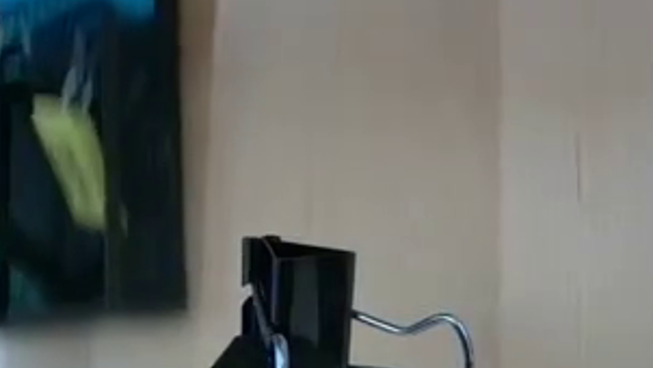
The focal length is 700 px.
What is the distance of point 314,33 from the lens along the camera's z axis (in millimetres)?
225

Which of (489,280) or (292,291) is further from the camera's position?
(489,280)

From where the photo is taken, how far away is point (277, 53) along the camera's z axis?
23.0 centimetres

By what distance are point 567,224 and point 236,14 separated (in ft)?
0.416

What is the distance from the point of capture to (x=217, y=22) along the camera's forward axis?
24.5cm

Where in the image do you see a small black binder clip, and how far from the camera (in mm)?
(310, 297), 109 mm

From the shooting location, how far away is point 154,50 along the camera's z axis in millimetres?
235

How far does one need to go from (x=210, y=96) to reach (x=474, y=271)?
0.349 ft

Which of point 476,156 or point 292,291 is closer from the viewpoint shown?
point 292,291

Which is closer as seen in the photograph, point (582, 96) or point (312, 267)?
point (312, 267)

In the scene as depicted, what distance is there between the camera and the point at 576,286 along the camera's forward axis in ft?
0.571

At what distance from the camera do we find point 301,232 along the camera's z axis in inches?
8.27

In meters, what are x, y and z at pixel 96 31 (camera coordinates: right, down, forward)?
(-0.078, -0.052, 0.231)

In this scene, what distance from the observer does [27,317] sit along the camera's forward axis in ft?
0.771

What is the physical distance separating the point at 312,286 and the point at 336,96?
0.373ft

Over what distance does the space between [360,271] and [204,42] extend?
0.332ft

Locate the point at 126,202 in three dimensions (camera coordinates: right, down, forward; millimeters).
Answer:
(-65, 6, 221)

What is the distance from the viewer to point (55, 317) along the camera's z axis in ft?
0.759
